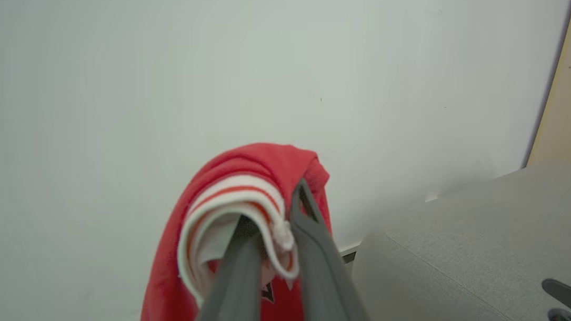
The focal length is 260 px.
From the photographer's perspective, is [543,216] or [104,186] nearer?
[104,186]

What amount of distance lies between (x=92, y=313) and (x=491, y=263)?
85.2 cm

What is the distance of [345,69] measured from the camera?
70.0 cm

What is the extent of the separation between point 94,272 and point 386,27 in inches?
37.78

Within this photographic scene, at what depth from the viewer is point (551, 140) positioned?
122.3 centimetres

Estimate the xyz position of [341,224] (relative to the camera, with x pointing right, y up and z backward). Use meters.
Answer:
(0.190, -0.220, -0.876)

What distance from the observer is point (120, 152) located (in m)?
0.50

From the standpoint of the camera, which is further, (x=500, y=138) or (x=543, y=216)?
(x=500, y=138)

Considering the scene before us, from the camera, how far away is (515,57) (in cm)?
107.3

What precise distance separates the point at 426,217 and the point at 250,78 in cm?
52.3

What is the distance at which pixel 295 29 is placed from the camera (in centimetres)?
60.3

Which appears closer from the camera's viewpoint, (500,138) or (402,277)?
(402,277)

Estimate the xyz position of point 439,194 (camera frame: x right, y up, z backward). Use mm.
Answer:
(656, -147, -1107)

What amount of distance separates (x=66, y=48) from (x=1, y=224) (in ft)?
1.16

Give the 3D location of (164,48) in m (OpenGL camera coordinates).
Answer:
(-0.235, 0.220, -0.489)

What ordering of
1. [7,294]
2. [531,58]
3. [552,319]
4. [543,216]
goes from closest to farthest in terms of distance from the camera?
[552,319], [7,294], [543,216], [531,58]

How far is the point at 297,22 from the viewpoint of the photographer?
0.60 m

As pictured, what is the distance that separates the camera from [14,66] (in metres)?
0.39

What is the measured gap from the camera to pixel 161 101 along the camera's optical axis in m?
0.51

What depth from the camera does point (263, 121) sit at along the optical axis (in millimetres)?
632

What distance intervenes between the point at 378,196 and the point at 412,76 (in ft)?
1.35

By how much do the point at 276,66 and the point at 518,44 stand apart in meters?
1.11

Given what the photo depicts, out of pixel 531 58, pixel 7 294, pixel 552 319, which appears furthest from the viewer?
pixel 531 58
